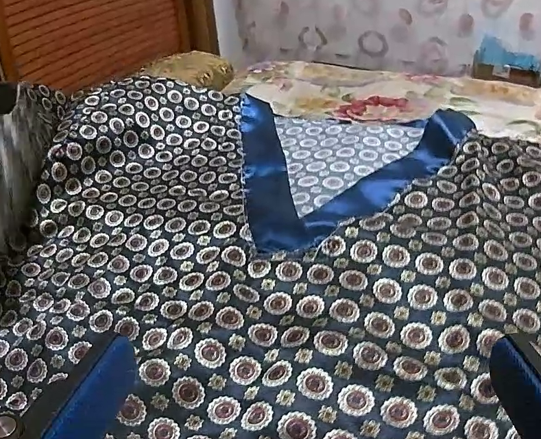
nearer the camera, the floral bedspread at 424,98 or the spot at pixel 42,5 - The spot at pixel 42,5.
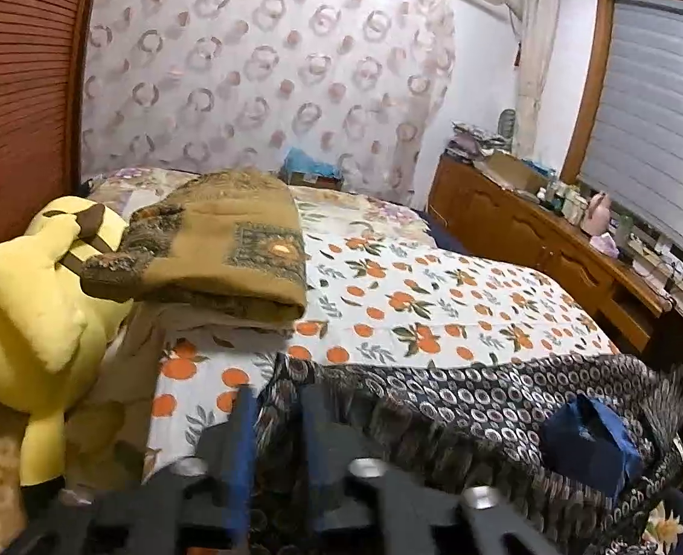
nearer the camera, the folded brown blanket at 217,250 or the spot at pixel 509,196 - The folded brown blanket at 217,250.
